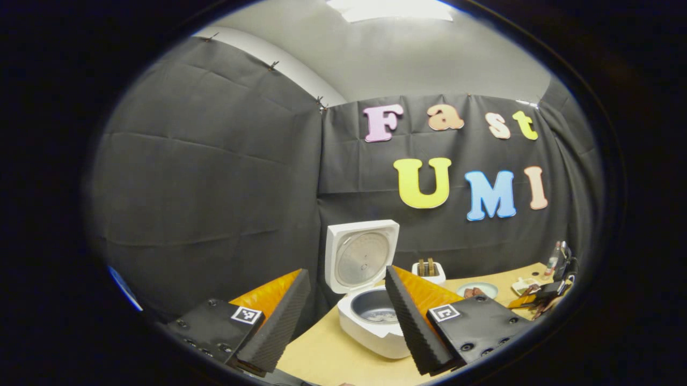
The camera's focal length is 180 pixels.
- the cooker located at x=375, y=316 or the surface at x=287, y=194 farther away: surface at x=287, y=194
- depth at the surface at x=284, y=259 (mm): 857
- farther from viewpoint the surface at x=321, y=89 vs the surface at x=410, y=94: surface at x=321, y=89
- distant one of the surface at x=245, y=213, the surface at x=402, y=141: surface at x=402, y=141
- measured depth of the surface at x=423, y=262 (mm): 644
